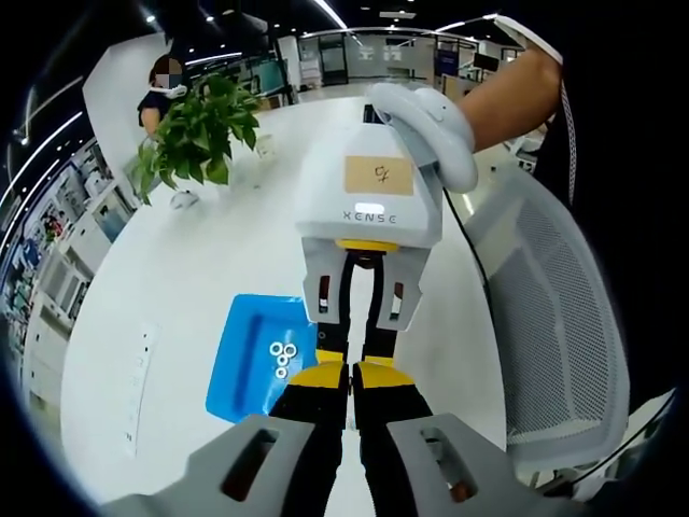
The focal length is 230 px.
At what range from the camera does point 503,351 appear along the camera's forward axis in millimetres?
273

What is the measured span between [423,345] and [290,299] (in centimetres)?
18.1

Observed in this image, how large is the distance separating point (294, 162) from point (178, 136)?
36.4cm

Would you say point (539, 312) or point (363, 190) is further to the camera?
point (539, 312)

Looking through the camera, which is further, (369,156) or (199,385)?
(199,385)

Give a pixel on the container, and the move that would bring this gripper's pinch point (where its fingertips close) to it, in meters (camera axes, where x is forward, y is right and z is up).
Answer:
(242, 361), offset (0.152, -0.151, -0.083)

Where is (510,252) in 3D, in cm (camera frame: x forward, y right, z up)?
(31.1, 26.9, 1.1)

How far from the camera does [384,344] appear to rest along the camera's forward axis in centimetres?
15.4

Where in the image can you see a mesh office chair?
[549,324]

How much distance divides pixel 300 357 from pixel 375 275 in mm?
181

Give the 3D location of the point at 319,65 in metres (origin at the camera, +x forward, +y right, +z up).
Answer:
(4.176, -0.770, 4.910)

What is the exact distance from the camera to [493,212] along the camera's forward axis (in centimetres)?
33.6

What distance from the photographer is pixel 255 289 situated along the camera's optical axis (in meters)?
0.353

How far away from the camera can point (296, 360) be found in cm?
27.1

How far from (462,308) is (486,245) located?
0.149 m

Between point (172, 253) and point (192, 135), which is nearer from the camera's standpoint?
point (192, 135)

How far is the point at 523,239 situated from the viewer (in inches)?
11.16

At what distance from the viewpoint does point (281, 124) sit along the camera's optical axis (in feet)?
3.213

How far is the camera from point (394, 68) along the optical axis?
423.7cm
